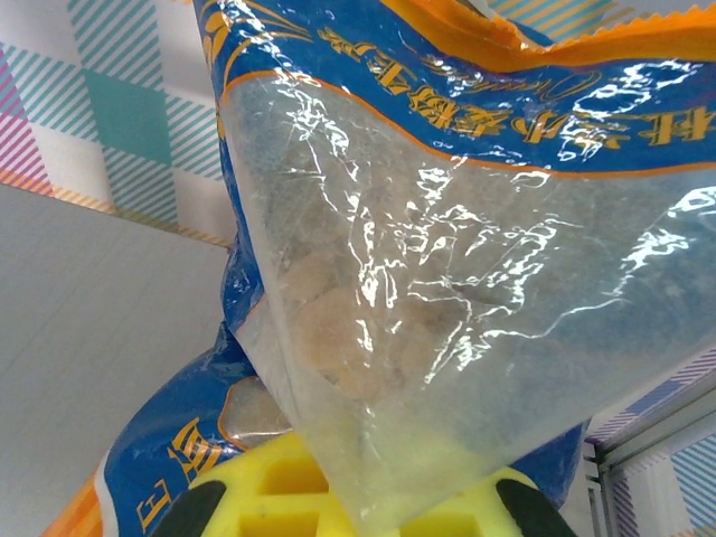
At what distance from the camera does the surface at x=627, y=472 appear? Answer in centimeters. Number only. 64.3
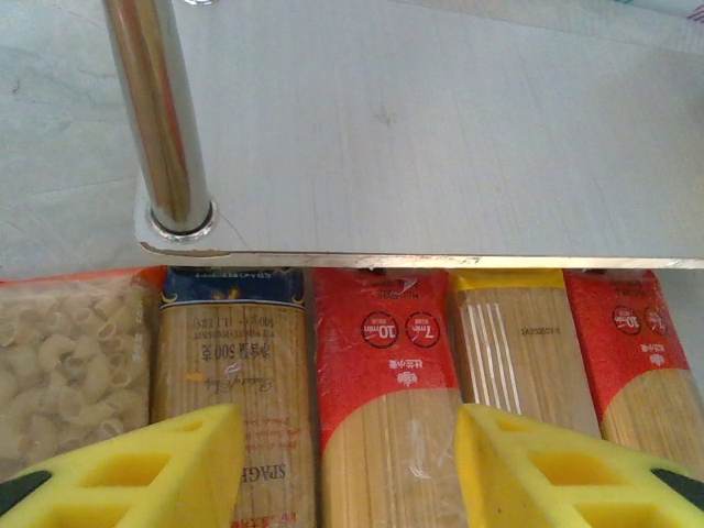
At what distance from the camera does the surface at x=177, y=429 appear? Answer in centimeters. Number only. 7.7
